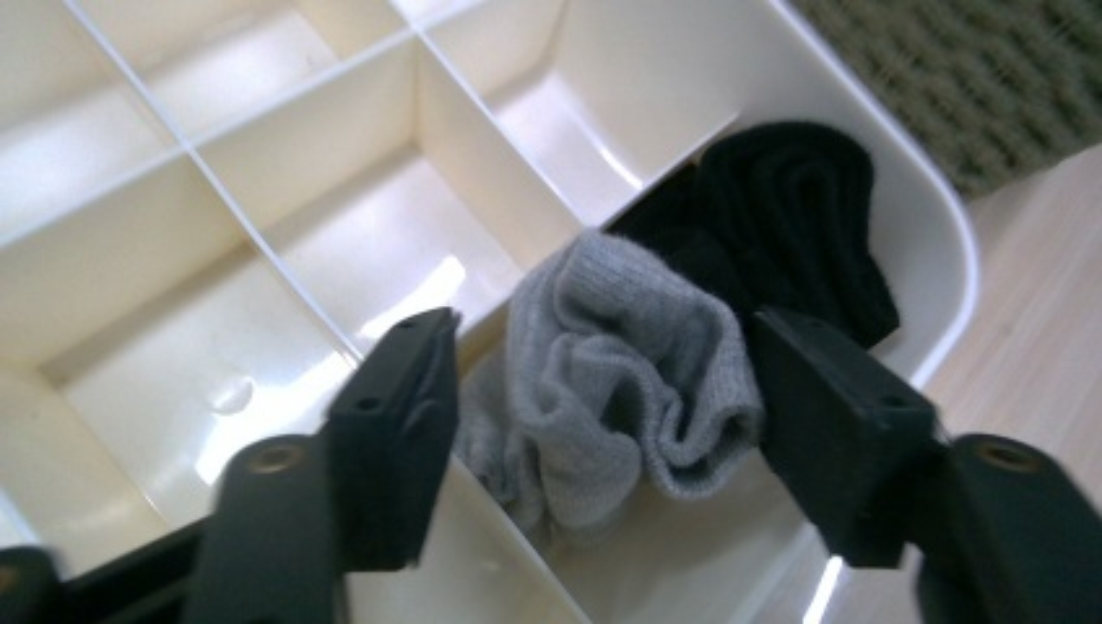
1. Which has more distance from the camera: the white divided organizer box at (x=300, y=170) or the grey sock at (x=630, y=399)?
the white divided organizer box
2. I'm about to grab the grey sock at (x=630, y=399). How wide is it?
4.0 cm
